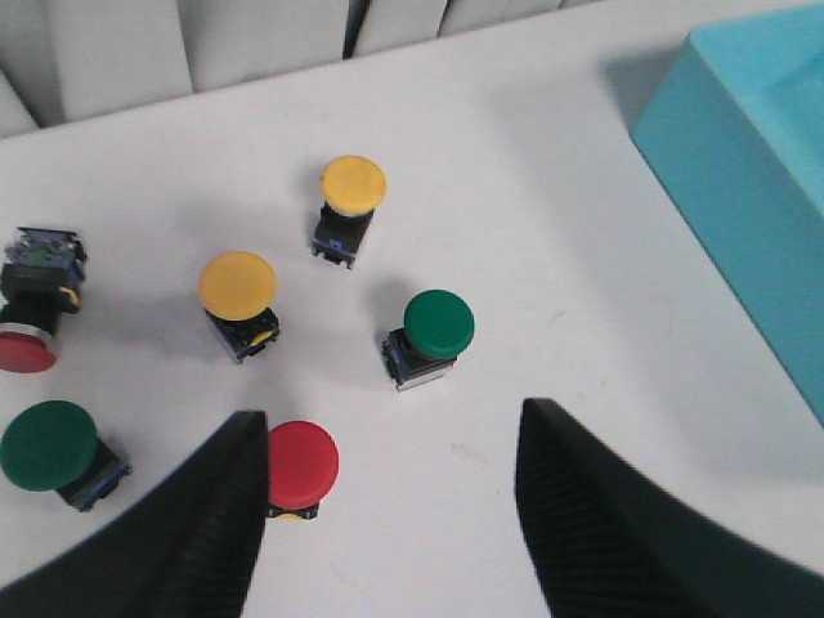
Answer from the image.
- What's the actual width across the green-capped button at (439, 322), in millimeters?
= 38
